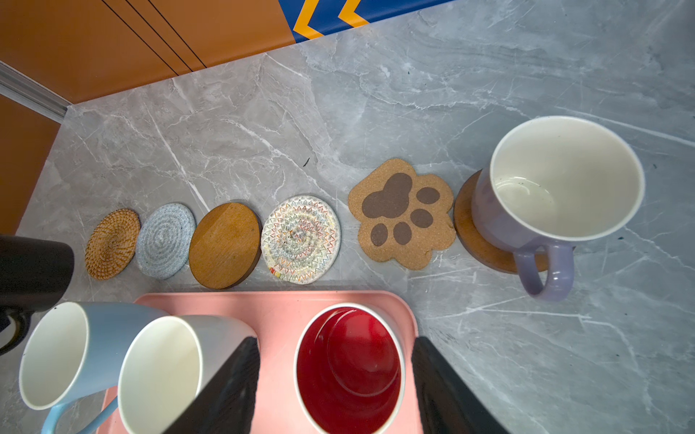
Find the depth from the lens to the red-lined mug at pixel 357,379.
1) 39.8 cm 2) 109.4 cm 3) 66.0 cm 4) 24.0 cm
4
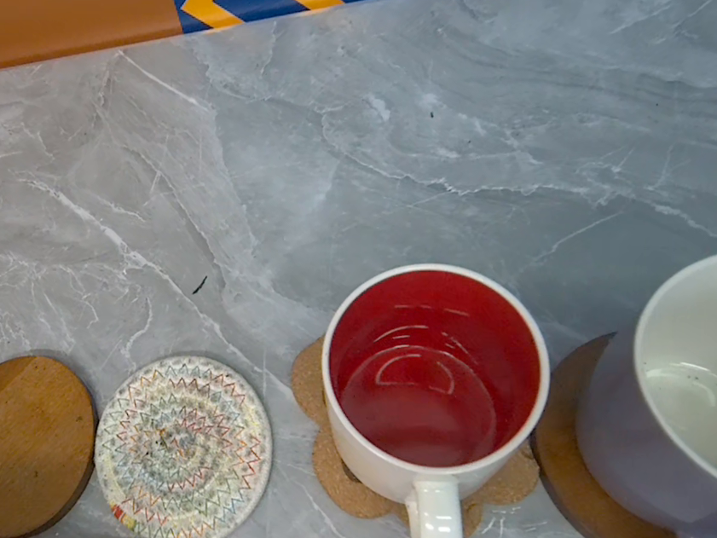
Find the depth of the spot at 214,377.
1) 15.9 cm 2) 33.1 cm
2
